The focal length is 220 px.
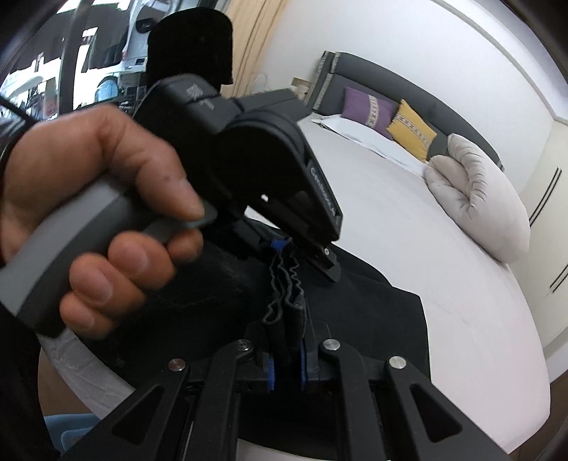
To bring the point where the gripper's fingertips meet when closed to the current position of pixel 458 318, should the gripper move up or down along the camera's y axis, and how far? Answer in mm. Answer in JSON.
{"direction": "down", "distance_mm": 92}

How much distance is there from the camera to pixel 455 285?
1.145 ft

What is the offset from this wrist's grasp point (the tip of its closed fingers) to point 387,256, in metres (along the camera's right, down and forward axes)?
(0.165, -0.019, 0.200)

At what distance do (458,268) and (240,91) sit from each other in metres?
1.752

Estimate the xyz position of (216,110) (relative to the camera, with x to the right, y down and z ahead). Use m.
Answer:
(-0.031, -0.061, 0.082)

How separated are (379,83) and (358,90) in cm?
18.4

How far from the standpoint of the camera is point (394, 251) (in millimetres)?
347

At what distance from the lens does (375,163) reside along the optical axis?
74.2cm

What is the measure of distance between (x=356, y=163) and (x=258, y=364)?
68.7 cm

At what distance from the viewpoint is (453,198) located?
2.727 feet

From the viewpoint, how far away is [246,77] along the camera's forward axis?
1307 millimetres

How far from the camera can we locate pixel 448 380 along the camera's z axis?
0.189 metres

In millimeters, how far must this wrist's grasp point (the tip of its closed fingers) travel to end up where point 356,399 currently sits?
79

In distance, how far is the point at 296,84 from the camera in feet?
4.832

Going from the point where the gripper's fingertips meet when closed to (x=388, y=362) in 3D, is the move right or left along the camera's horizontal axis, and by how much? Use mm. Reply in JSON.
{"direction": "right", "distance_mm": 41}

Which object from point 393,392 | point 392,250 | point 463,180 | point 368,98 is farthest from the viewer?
point 368,98

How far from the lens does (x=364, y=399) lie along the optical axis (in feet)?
0.175

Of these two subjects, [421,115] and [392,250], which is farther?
[421,115]

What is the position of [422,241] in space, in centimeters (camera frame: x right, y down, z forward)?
(30.6, -0.9, 42.2)

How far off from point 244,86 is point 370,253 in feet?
5.522

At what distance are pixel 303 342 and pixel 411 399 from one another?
0.054m

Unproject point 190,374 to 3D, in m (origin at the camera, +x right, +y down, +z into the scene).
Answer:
(-0.037, 0.050, 0.069)

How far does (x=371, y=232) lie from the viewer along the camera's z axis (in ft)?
1.193

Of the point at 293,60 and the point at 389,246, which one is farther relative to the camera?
the point at 293,60

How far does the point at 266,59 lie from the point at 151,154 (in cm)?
208.1

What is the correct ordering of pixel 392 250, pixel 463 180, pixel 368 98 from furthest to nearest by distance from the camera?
1. pixel 368 98
2. pixel 463 180
3. pixel 392 250

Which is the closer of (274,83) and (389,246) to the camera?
(389,246)
